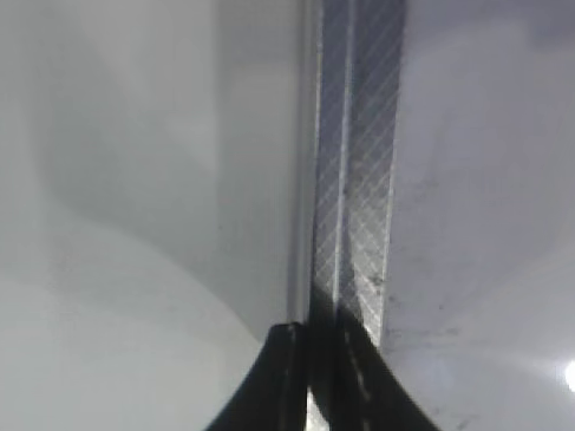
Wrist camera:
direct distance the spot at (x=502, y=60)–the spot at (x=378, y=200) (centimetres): 4
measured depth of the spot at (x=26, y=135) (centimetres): 11
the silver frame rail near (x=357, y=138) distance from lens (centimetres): 11
